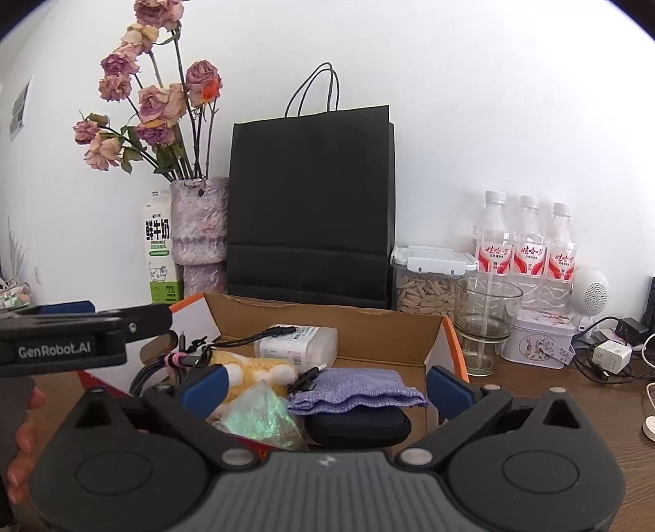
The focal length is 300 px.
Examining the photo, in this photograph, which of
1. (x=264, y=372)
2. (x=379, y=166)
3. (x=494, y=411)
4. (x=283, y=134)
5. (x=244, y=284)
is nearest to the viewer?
(x=494, y=411)

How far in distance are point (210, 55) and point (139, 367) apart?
2.068 ft

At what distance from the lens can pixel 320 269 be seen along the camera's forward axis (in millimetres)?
426

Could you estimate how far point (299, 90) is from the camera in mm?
438

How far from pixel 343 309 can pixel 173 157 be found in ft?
1.255

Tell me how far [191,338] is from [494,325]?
1.204 ft

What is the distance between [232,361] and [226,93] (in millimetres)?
537

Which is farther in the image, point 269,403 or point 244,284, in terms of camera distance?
point 244,284

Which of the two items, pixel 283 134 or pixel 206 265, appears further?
pixel 206 265

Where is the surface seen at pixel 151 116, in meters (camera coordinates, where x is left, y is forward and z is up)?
(0.257, 0.328, 0.259)

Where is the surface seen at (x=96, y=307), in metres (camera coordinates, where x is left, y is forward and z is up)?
(0.790, 0.815, -0.043)

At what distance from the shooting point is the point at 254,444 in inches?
5.91

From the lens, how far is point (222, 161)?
20.92 inches

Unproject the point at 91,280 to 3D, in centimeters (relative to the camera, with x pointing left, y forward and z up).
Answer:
(78.8, 78.5, 5.0)

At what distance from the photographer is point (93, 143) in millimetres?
349

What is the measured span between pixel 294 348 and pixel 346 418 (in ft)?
0.486

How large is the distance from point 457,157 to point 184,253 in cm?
47.4

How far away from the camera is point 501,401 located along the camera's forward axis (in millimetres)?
75

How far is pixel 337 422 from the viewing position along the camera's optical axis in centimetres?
18.0

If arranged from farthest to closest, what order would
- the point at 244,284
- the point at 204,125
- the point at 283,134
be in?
the point at 204,125 → the point at 244,284 → the point at 283,134

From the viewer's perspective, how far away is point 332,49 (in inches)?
16.29

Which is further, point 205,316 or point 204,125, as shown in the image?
point 204,125

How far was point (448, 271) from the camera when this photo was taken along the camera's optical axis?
14.32 inches
